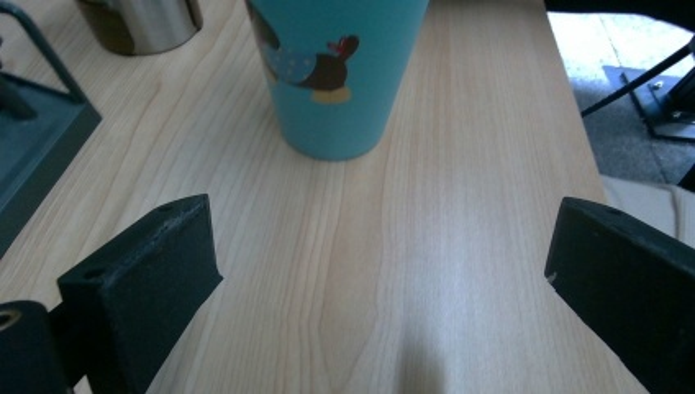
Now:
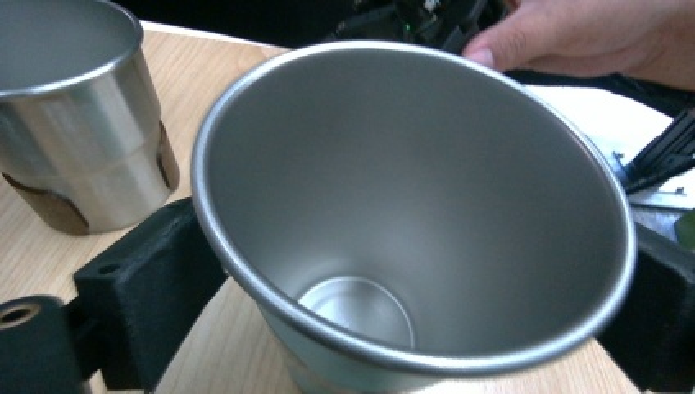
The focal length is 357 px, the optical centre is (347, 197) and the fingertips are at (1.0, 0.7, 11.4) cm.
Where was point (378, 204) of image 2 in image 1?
out of view
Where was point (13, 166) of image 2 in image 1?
out of view
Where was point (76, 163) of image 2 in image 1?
out of view
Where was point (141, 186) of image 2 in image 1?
[169, 15]
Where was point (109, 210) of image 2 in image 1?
[147, 31]
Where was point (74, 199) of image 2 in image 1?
[121, 12]
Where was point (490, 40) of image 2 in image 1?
out of view
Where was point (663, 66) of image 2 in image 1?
out of view
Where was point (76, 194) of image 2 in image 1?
[122, 7]
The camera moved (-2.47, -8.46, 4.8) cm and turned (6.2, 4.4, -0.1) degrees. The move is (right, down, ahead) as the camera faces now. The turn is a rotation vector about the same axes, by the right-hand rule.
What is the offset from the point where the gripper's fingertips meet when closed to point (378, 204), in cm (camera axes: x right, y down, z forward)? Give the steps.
In image 1: out of view, so can't triangulate
Depth by eye: about 12.1 cm
Right of the camera = (x - centre x) * depth / focal length = (378 - 347) * 12.1 / 357 = 1.1 cm
Down from the camera = (y - centre y) * depth / focal length = (204 - 197) * 12.1 / 357 = 0.2 cm
From the fingertips = (right, down, depth) - fingertips = (1.1, 0.2, 12.1) - (1.0, 0.7, 11.4) = (0.1, -0.5, 0.7) cm
Is that point where the fingertips would close? maybe
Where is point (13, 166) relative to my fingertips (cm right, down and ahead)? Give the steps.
In image 1: out of view, so can't triangulate
Depth by eye: about 13.6 cm
Right of the camera = (x - centre x) * depth / focal length = (13 - 347) * 13.6 / 357 = -12.7 cm
Down from the camera = (y - centre y) * depth / focal length = (166 - 197) * 13.6 / 357 = -1.2 cm
From the fingertips = (right, down, depth) - fingertips = (-12.7, -1.2, 13.6) - (1.0, 0.7, 11.4) = (-13.7, -1.9, 2.2) cm
Is that point where the fingertips would close? no
